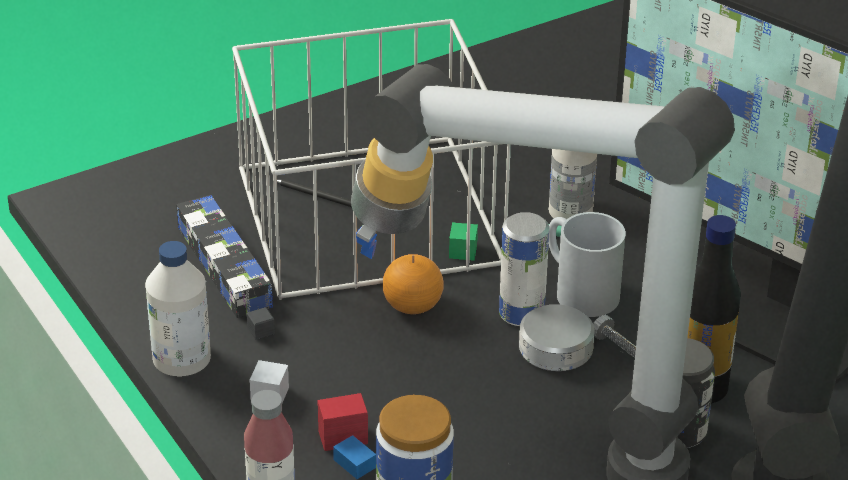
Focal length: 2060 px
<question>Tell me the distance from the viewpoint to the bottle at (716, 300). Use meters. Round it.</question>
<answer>2.2 metres.</answer>
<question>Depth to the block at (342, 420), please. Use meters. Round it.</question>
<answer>2.2 metres.</answer>
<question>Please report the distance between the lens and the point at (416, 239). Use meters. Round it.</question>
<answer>2.5 metres.</answer>
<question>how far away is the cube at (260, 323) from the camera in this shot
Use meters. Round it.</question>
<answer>2.4 metres.</answer>
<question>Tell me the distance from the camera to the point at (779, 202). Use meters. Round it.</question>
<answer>2.3 metres.</answer>
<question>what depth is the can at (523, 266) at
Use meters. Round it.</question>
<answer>2.3 metres.</answer>
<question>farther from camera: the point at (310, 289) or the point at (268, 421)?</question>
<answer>The point at (310, 289).</answer>
